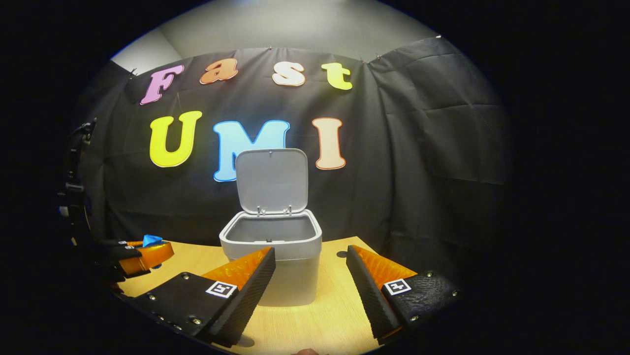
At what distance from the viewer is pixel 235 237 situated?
0.999 ft

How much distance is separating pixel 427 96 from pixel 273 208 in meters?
0.979

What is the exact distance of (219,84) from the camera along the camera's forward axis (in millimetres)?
547

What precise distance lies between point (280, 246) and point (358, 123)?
0.807 metres

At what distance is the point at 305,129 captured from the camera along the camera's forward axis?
0.707 m

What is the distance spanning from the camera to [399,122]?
29.38 inches

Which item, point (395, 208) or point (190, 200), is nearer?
point (190, 200)

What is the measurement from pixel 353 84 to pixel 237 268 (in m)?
1.088

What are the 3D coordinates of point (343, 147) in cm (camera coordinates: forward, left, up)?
(77.3, -16.5, 19.9)

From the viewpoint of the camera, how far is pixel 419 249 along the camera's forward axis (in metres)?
0.652

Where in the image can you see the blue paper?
(151, 240)

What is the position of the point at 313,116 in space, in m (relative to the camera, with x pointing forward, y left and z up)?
(0.717, -0.014, 0.364)

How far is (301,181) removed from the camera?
1.389ft

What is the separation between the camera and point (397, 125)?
2.493ft

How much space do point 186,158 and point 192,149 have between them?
0.054 metres

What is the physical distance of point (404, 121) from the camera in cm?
72.0

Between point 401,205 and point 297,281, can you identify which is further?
point 401,205

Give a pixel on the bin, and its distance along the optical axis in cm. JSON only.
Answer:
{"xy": [291, 284], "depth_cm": 25.5}

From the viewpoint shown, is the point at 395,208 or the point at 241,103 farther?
the point at 395,208
